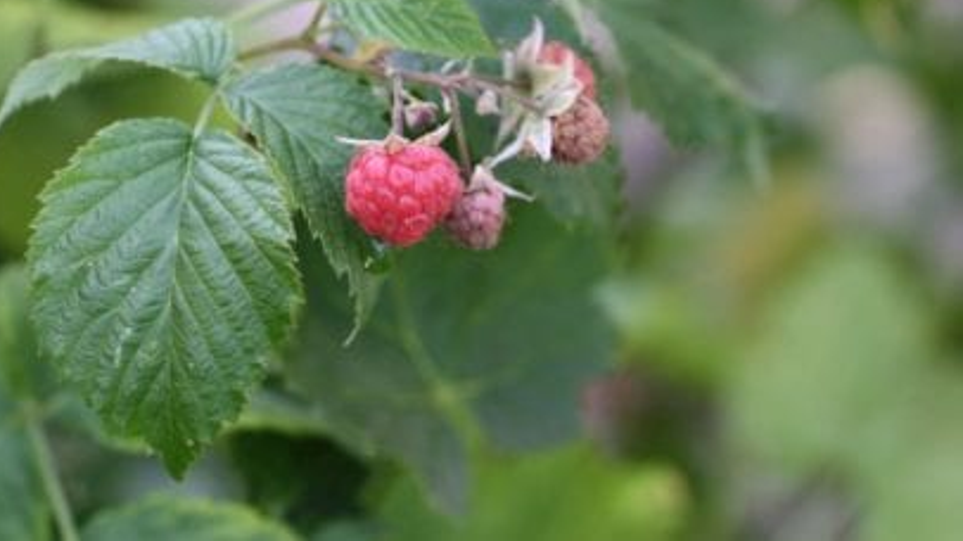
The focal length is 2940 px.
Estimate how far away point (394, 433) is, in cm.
55.9
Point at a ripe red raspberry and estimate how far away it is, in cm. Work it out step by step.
Location: (399, 191)
Edges: (345, 198), (458, 181)
Apparent size = √((458 - 345)² + (198 - 181)²) = 114 px
Physical size ≈ 1.8 cm
Depth = focal length × physical size / apparent size = 2940 × 1.8 / 114 = 46.4 cm
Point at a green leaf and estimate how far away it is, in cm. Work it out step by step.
Location: (164, 278)
Edges: (160, 122), (171, 473)
Apparent size = √((171 - 160)² + (473 - 122)²) = 351 px
Physical size ≈ 5.5 cm
Depth = focal length × physical size / apparent size = 2940 × 5.5 / 351 = 46.1 cm
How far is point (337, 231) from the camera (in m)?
0.47
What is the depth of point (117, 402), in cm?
46.4
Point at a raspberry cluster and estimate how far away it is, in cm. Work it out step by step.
Location: (432, 174)
Edges: (356, 221), (594, 77)
Apparent size = √((594 - 356)² + (221 - 77)²) = 278 px
Physical size ≈ 4.5 cm
Depth = focal length × physical size / apparent size = 2940 × 4.5 / 278 = 47.6 cm
